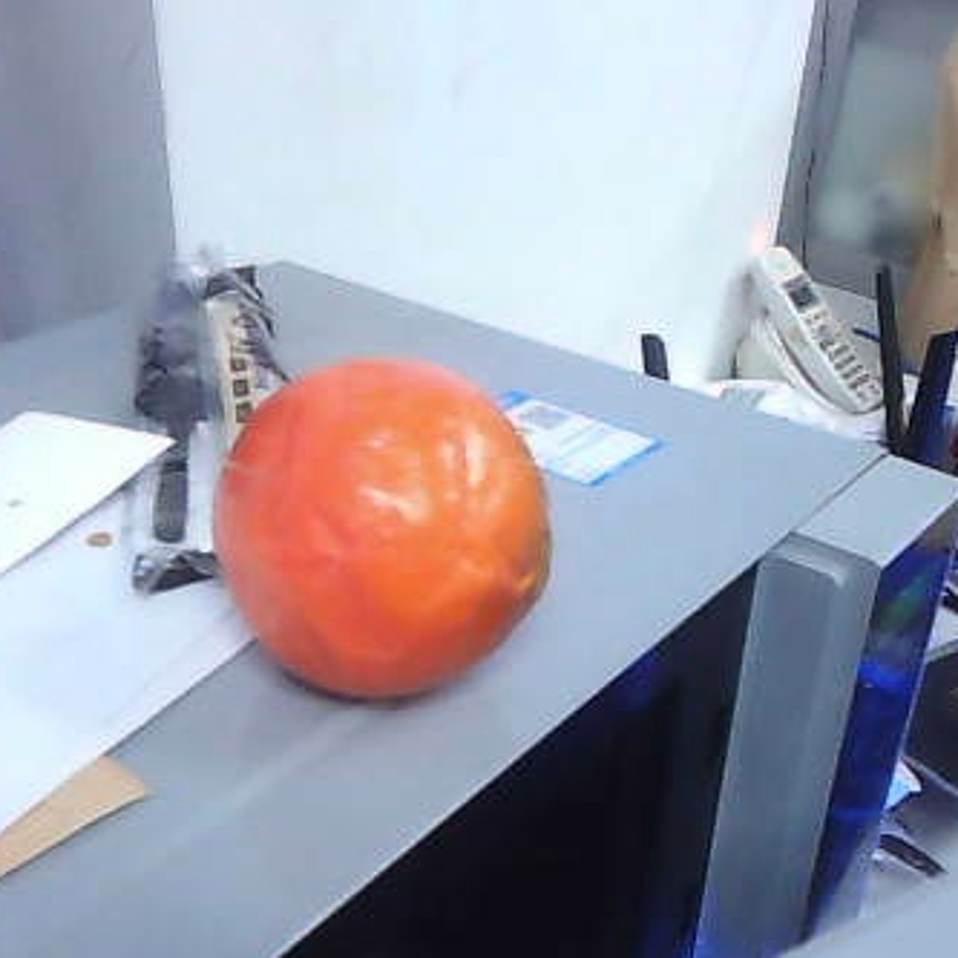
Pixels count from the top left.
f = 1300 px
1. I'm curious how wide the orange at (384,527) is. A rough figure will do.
It measures about 73 millimeters.
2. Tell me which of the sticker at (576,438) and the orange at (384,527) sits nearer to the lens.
The orange, it seems.
